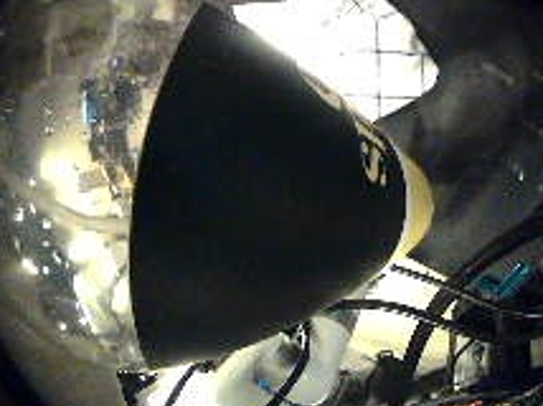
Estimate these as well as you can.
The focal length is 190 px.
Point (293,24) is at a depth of 219 millimeters.
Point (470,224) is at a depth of 188 millimeters.
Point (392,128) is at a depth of 221 millimeters.
